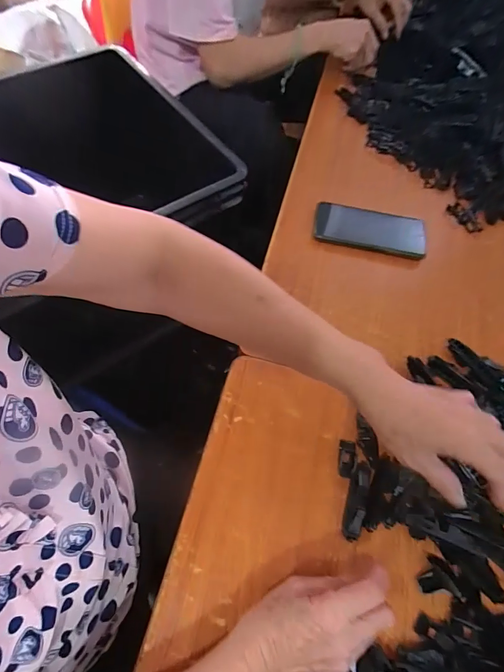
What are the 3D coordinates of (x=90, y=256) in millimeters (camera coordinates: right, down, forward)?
(-118, -54, 267)

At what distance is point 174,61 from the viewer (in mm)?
860

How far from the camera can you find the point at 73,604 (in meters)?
0.282

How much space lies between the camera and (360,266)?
55.6cm

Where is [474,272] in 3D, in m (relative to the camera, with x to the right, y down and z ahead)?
(0.331, -0.087, 0.559)

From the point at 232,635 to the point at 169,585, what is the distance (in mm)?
83

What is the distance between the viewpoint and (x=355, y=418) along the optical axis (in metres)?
0.410

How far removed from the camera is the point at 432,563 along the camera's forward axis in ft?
1.117

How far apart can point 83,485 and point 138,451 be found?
697 mm

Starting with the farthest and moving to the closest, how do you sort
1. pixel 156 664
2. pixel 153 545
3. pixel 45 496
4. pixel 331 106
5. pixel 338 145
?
1. pixel 153 545
2. pixel 331 106
3. pixel 338 145
4. pixel 156 664
5. pixel 45 496

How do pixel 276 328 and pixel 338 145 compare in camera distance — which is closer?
pixel 276 328

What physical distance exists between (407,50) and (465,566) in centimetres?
100.5

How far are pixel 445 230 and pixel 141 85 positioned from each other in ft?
1.921

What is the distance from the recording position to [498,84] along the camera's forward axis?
0.711 meters

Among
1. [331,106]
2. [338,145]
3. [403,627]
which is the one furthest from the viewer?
[331,106]

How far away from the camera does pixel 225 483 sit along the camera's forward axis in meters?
0.366

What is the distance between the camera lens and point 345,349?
0.294 metres

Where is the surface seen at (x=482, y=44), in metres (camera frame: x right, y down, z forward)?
(0.437, -0.541, 0.774)

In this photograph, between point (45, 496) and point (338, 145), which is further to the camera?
point (338, 145)

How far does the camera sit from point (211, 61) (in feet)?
2.508

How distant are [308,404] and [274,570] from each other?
0.595ft

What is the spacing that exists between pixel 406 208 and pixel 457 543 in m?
0.500

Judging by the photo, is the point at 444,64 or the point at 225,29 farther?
the point at 444,64
